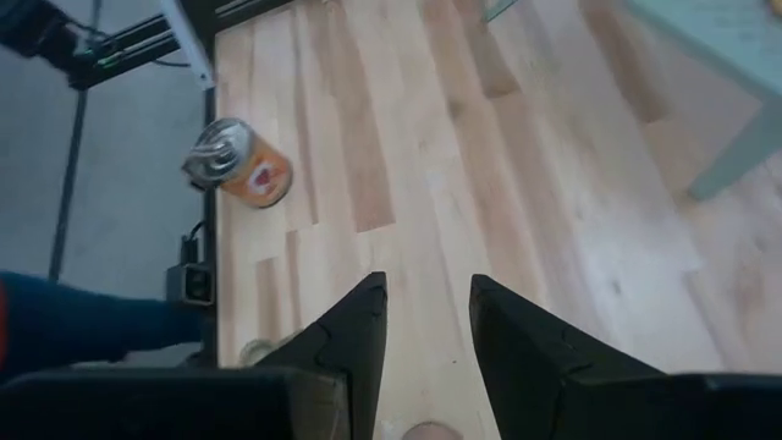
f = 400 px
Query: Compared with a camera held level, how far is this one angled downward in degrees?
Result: 64
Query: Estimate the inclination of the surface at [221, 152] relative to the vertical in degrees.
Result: 86
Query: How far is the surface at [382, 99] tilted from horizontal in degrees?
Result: 0
